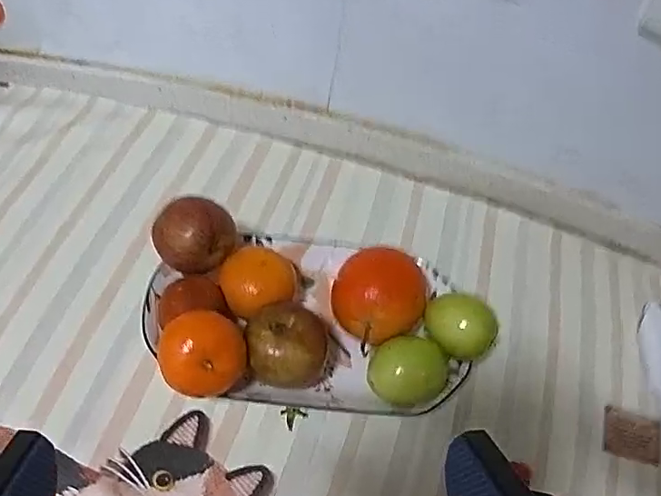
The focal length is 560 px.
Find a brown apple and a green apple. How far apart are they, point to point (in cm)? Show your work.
Brown apple: at (287, 339), depth ≈ 39.5 cm
Green apple: at (463, 326), depth ≈ 39.8 cm
Gap across the image ≈ 13.5 cm
Depth gap = 39.8 - 39.5 = 0.3 cm
Straight-line distance = √(gap across the image² + depth gap²) = √(13.5² + 0.3²) = 13.5 cm
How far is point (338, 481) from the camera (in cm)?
39.9
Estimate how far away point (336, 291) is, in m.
0.43
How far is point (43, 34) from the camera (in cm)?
60.2
